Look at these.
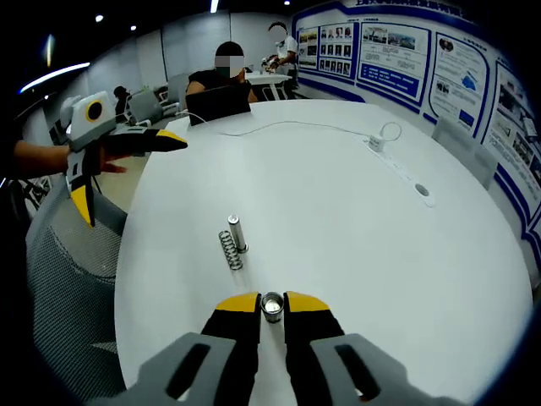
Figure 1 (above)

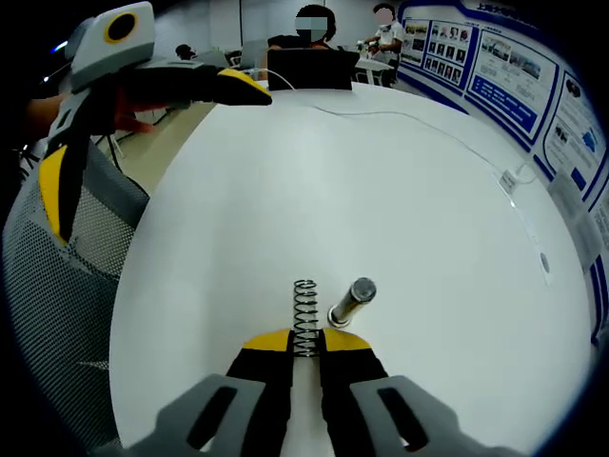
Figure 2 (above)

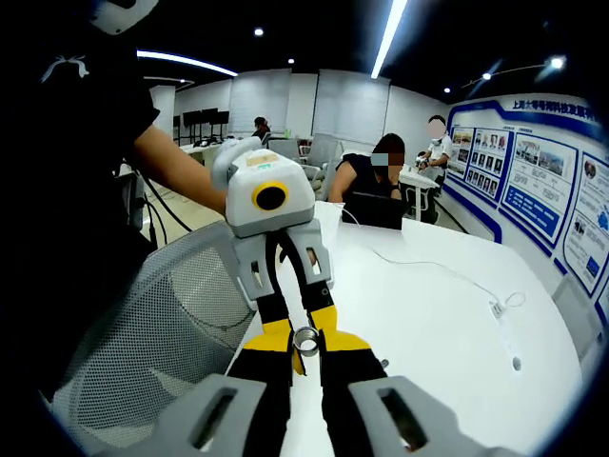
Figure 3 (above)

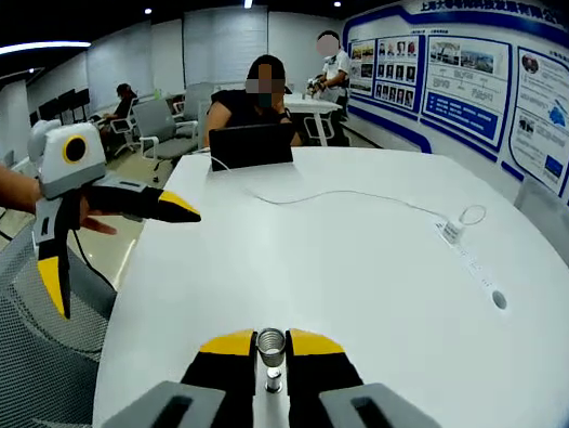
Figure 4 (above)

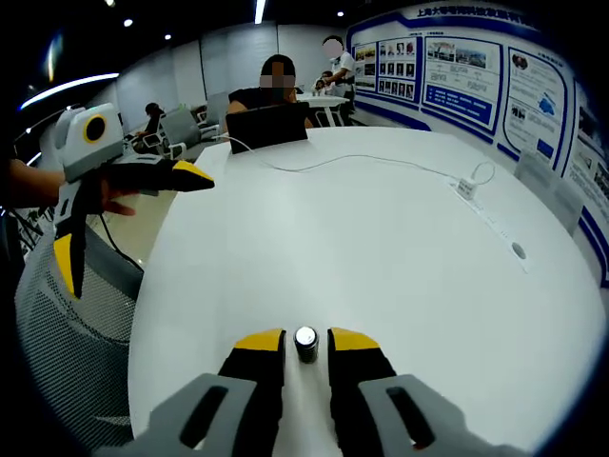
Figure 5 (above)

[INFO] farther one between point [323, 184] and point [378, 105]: Point [378, 105]
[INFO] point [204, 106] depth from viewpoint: 3149 mm
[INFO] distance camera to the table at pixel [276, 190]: 337 mm
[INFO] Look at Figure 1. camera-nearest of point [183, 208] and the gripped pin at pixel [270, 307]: The gripped pin at pixel [270, 307]
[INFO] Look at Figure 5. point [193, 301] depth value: 185 mm
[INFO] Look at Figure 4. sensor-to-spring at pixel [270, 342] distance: 112 mm
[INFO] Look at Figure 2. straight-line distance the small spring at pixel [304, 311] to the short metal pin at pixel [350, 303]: 52 mm
